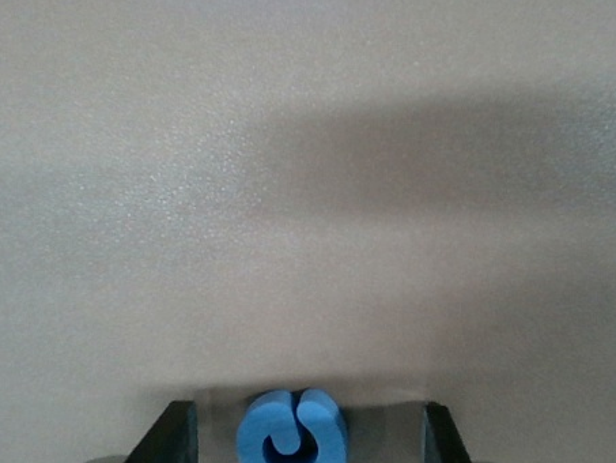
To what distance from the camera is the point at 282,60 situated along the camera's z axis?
0.143 m

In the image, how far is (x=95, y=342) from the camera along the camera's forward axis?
0.524ft

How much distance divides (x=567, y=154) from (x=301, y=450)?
0.368 ft

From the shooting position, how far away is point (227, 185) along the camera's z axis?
0.149 meters

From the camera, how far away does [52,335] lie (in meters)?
0.161

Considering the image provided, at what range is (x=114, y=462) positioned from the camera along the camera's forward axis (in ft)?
0.537

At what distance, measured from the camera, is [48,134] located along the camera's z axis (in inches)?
6.05

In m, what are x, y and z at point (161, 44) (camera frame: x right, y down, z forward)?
(-0.040, -0.051, 0.146)

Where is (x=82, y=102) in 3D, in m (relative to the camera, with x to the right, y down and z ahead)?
(-0.063, -0.036, 0.151)

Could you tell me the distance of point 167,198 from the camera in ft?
0.497

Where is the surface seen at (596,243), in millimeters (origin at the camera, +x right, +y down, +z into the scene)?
(78, 3, 137)

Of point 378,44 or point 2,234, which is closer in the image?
point 378,44

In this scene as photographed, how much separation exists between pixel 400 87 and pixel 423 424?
0.306ft

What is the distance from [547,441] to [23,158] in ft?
0.560

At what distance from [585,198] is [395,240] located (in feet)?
0.171

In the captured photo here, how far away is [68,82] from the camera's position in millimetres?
151

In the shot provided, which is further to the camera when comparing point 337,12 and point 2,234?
point 2,234

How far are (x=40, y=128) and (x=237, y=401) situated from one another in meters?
0.096

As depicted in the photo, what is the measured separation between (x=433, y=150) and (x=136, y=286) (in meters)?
0.093

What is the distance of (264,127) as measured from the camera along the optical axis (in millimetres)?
145
